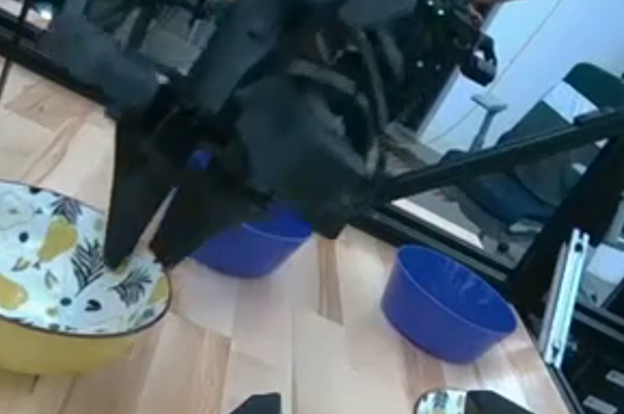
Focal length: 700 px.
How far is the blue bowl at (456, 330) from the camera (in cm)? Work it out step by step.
True span ≈ 10.0 cm
Edges: (394, 271), (492, 344)
Span in pixels = √((492 - 394)² + (344 - 271)²) = 122 px
Distance from the camera = focal length · true span / span in pixels = 700 · 10.0 / 122 = 57.4 cm
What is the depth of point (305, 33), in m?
0.308
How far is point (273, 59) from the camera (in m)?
0.318
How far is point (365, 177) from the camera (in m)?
0.336
